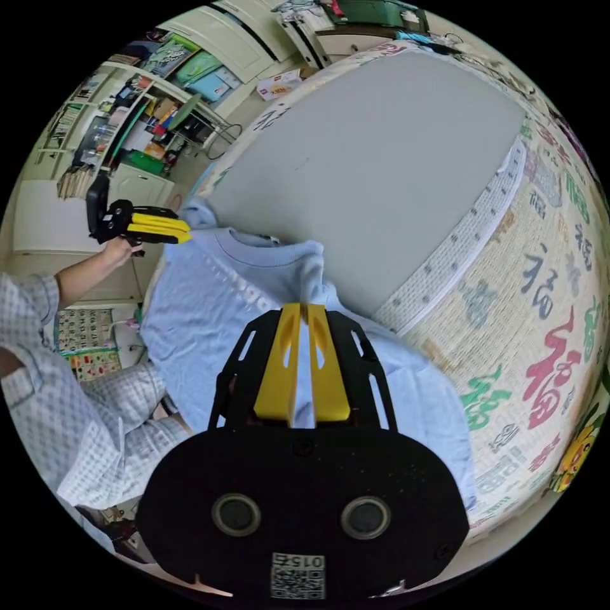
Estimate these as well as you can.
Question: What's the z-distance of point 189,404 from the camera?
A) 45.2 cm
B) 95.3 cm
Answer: A

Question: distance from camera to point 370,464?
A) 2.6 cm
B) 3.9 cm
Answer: B

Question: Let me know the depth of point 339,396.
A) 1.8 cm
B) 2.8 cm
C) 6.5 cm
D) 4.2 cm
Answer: C

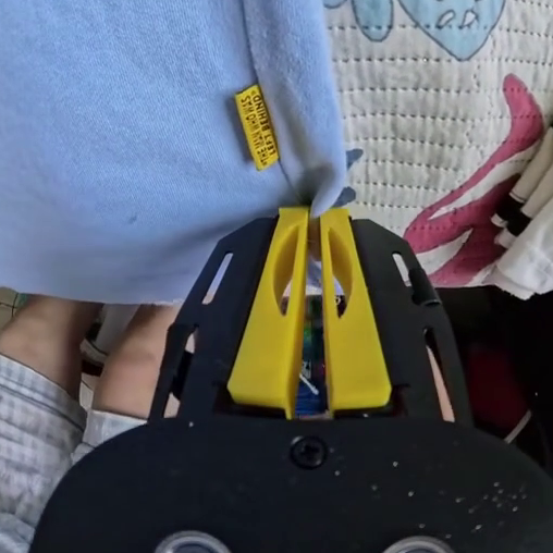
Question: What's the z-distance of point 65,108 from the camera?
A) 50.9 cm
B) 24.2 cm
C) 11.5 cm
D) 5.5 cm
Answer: C

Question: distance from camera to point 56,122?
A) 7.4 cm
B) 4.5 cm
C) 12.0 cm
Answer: C

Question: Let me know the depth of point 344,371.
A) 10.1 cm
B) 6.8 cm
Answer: B

